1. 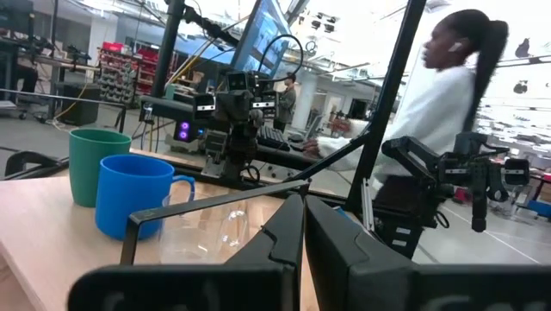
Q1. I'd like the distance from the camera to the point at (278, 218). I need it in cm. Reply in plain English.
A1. In this image, the depth of the point at (278, 218) is roughly 8.2 cm.

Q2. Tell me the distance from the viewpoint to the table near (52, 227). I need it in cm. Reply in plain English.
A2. The distance from the camera to the table near (52, 227) is 32.4 cm.

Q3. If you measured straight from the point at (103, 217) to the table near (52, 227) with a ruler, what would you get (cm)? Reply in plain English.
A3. From the point at (103, 217) to the table near (52, 227) it is 5.7 cm.

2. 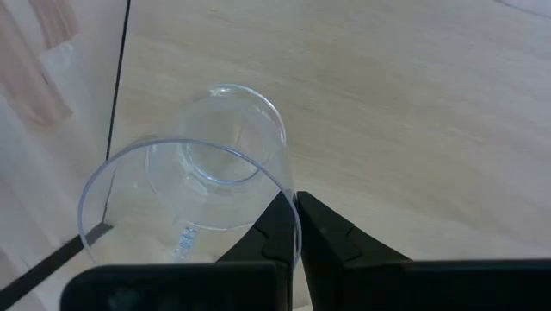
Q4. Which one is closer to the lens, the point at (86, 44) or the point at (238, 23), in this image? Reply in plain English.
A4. Between the point at (86, 44) and the point at (238, 23), the lens is nearest to the point at (238, 23).

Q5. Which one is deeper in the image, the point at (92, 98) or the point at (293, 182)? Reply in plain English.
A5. Of the point at (293, 182) and the point at (92, 98), the camera is farther from the point at (92, 98).

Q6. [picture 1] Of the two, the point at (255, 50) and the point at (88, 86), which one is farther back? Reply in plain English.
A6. From the camera's viewpoint, the farther of the point at (255, 50) and the point at (88, 86) is the point at (88, 86).

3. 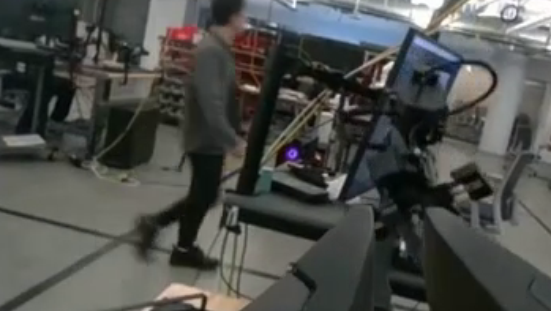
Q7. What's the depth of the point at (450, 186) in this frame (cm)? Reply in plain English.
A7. The point at (450, 186) sits 57.0 cm from the camera.

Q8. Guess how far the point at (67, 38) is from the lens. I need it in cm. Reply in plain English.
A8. From where the picture was taken, the point at (67, 38) is about 502.6 cm away.

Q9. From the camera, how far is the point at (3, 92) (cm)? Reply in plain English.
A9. The z-distance from the camera to the point at (3, 92) is 509.0 cm.

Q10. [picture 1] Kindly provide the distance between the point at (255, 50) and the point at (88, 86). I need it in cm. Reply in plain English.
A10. The estimated distance from the point at (88, 86) to the point at (255, 50) is 454.5 cm.

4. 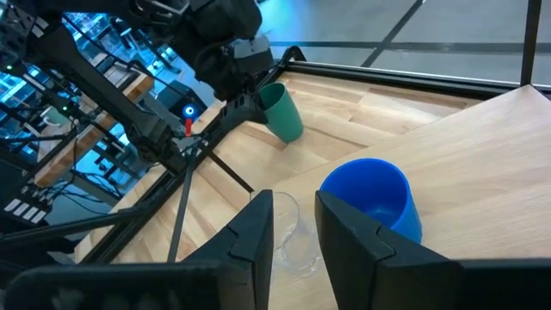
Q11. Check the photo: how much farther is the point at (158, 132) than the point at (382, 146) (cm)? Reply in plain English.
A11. How much farther the point at (158, 132) is than the point at (382, 146) from the camera: 20.7 cm.

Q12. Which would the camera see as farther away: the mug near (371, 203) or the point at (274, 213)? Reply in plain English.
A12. Looking at the mug near (371, 203) and the point at (274, 213), the one further back is the point at (274, 213).

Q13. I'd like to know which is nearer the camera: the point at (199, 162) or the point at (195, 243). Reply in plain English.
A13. Comparing the point at (199, 162) and the point at (195, 243), the smaller distance from the camera belongs to the point at (195, 243).

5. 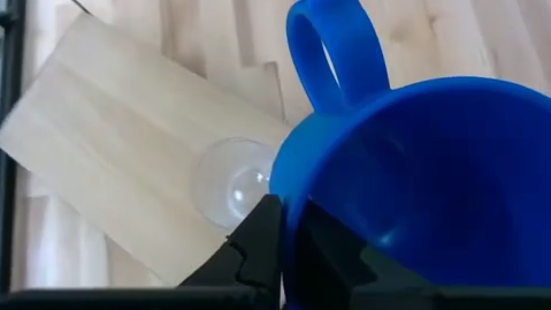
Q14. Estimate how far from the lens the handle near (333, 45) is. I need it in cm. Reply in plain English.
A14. The camera's distance to the handle near (333, 45) comes out to 10.6 cm.

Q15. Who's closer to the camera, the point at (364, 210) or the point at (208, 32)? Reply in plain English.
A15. Comparing the point at (364, 210) with the point at (208, 32), the nearer to the camera is the point at (364, 210).

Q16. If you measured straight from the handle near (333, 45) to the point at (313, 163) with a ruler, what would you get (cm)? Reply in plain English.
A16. From the handle near (333, 45) to the point at (313, 163) it is 3.7 cm.

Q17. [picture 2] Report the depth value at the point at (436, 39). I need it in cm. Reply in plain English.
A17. The point at (436, 39) is at a depth of 15.5 cm.

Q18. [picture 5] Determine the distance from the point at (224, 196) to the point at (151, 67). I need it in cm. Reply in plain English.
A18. The point at (151, 67) lies at a distance from the point at (224, 196) of about 17.6 cm.

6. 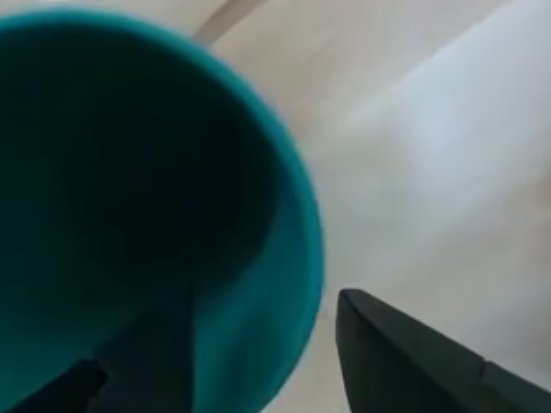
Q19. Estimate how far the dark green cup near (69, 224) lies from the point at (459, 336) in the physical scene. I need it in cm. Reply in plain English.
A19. distance from the point at (459, 336) to the dark green cup near (69, 224) is roughly 14.4 cm

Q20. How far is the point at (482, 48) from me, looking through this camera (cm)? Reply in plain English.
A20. From where the picture was taken, the point at (482, 48) is about 19.2 cm away.

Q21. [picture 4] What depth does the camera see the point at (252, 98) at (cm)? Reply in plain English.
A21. The point at (252, 98) has a depth from the camera of 41.9 cm.

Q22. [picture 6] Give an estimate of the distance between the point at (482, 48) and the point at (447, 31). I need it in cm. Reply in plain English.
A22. Measured in 3D, the distance from the point at (482, 48) to the point at (447, 31) is 1.3 cm.

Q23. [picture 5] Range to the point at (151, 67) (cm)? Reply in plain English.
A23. The scene depth at the point at (151, 67) is 42.0 cm.

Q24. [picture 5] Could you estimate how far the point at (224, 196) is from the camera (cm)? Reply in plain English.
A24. The scene depth at the point at (224, 196) is 37.3 cm.

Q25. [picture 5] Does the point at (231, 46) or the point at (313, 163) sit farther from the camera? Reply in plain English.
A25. Between the point at (231, 46) and the point at (313, 163), the greater distance from the camera belongs to the point at (231, 46).

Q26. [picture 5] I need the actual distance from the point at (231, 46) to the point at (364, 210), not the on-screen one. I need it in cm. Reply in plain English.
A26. In the real scene, the point at (231, 46) and the point at (364, 210) are separated by 35.1 cm, point to point.

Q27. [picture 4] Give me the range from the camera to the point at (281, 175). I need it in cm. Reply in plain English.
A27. From the lens, the point at (281, 175) is about 52.2 cm away.

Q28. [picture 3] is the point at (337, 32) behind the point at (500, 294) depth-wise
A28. yes

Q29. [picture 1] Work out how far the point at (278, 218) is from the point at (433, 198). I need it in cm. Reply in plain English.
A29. The point at (278, 218) and the point at (433, 198) sit about 93.3 cm from each other.

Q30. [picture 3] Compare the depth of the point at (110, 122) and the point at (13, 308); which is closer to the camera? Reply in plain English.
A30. Between the point at (110, 122) and the point at (13, 308), the lens is nearest to the point at (13, 308).

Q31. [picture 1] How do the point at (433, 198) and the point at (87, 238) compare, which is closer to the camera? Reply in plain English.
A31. In the comparison between the point at (433, 198) and the point at (87, 238), the closer to the camera is the point at (87, 238).

